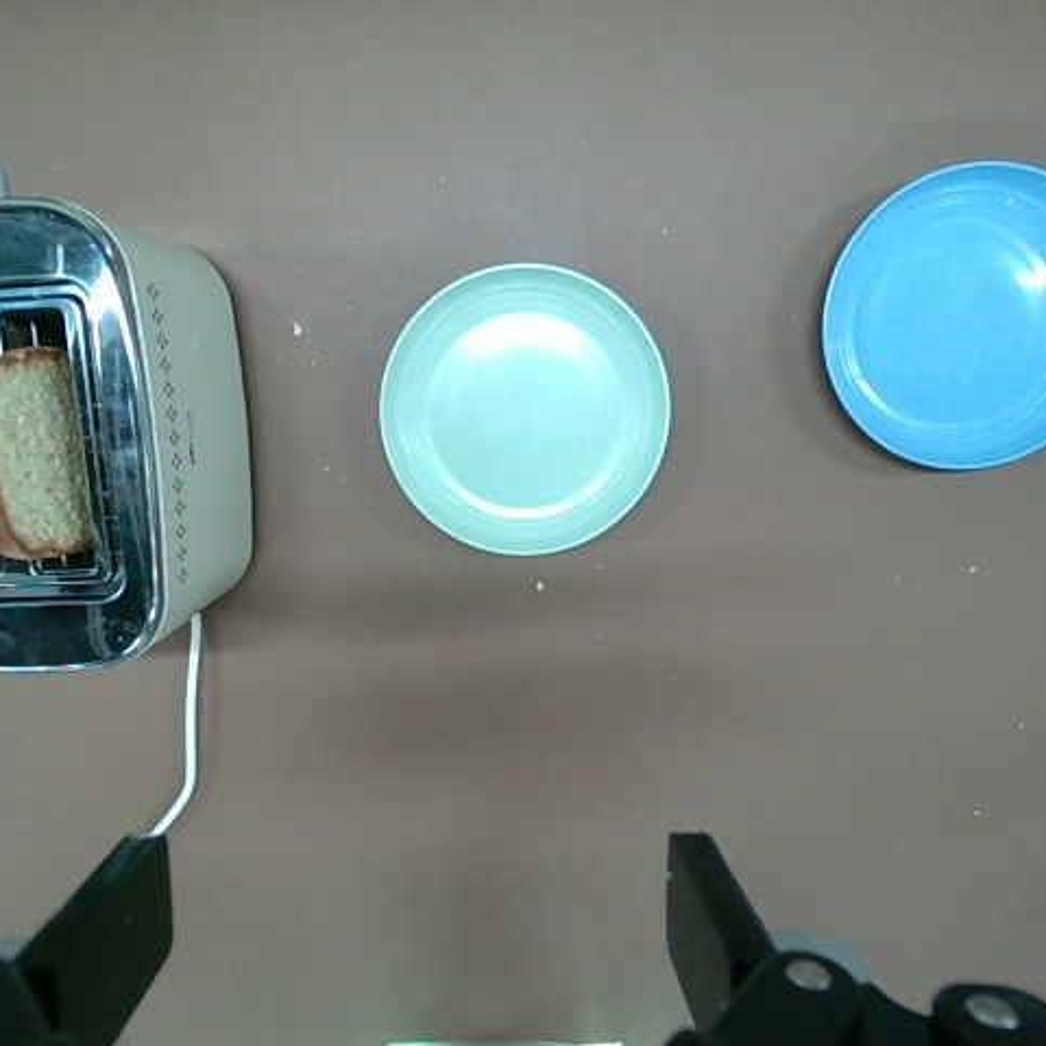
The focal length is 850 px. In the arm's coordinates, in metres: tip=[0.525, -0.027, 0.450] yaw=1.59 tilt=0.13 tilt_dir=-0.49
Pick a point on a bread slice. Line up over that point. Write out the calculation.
Bread slice: pixel (20, 467)
Going straight down, the gripper lands at: (503, 491)
Gap right in the image: about -0.229 m
Gap up in the image: about 0.046 m
Image right, in the arm's axes = (cos(yaw), sin(yaw)) = (cos(1.59), sin(1.59)) = (-0.019, 1.000)
Image up, in the arm's axes = (-sin(yaw), cos(yaw)) = (-1.000, -0.019)
Move = gap right * image right + gap up * image up = -0.229 * (-0.019, 1.000) + 0.046 * (-1.000, -0.019) = (-0.042, -0.230) m
Goal = tip + move = (0.525, -0.027) + (-0.042, -0.230) = (0.483, -0.257) m
Distance to move = sqrt((-0.042)^2 + (-0.230)^2) = 0.234 m
Lined up to begin with (within 0.02 m)? 0.234 >= 0.02, so no
